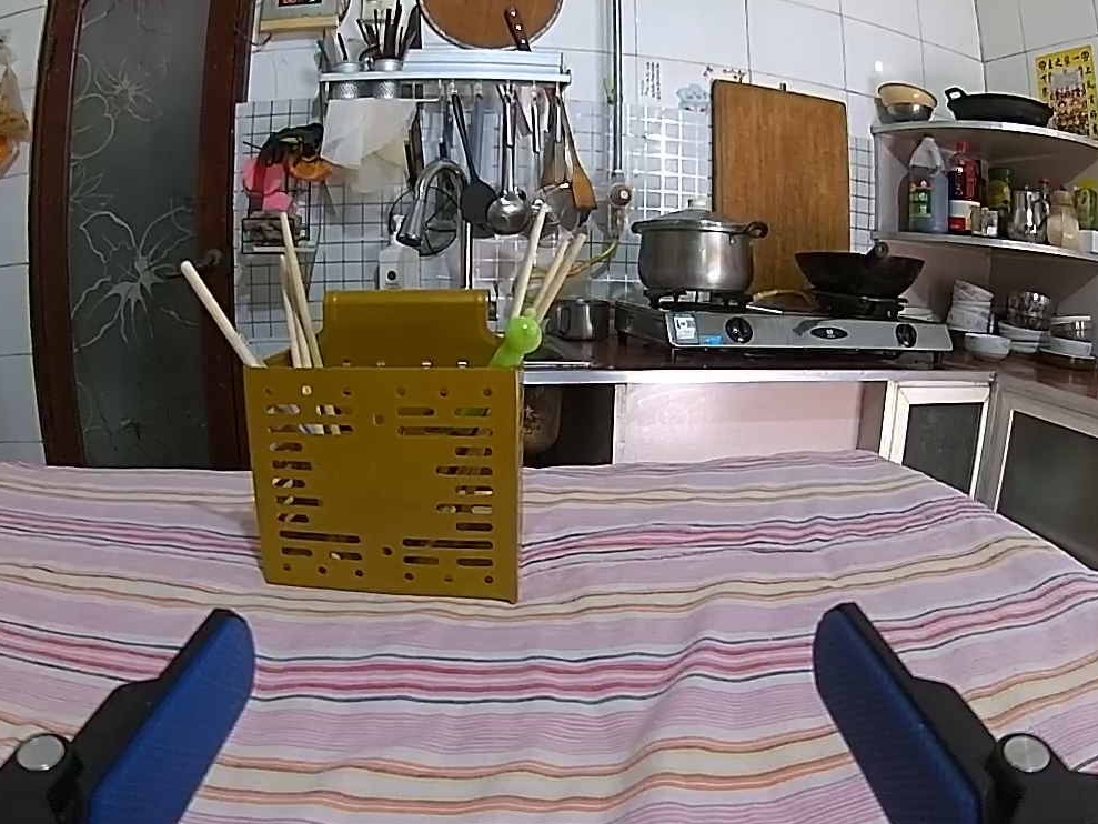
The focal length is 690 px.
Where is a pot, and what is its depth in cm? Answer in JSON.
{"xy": [695, 253], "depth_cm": 131.0}
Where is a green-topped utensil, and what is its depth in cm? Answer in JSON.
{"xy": [520, 339], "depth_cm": 34.1}
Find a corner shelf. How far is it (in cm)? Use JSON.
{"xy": [995, 203], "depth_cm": 158.2}
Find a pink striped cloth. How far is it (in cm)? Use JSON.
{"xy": [695, 681], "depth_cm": 27.7}
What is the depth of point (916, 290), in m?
1.78
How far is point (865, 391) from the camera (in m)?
1.31
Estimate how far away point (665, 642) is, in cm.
31.4
